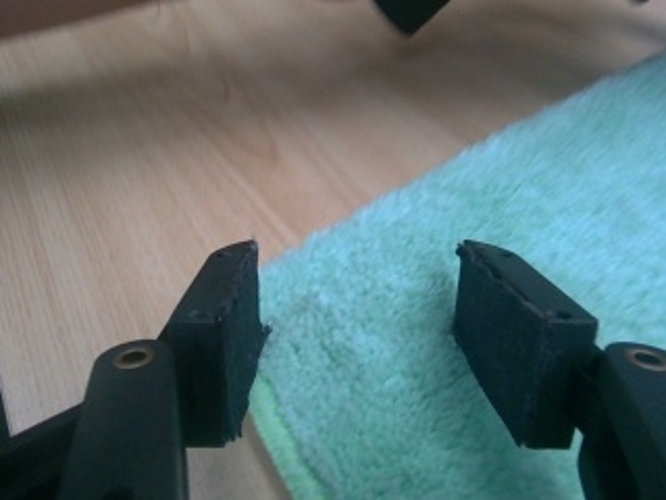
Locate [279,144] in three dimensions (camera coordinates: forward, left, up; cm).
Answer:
(15.8, 1.9, 3.7)

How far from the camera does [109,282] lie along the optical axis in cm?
13.1

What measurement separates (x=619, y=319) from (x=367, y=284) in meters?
0.054

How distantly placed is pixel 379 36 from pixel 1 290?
16.8cm

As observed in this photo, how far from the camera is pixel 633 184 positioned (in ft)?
0.448

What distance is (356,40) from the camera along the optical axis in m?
0.191

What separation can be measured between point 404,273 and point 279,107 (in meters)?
0.095

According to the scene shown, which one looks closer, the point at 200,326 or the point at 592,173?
the point at 200,326

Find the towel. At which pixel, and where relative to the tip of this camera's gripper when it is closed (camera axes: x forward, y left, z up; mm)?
[546, 178], offset (26, -59, 30)

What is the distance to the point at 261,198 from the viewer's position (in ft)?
0.475

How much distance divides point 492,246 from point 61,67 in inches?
7.91

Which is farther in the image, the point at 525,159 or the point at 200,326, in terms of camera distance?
the point at 525,159

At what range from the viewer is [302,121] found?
164 mm

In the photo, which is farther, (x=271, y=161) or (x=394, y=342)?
(x=271, y=161)

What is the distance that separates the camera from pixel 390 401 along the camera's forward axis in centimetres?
8.8

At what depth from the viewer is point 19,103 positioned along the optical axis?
7.20 inches

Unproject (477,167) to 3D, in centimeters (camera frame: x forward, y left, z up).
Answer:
(14.5, -4.6, 2.6)

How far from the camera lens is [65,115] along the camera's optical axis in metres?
0.176
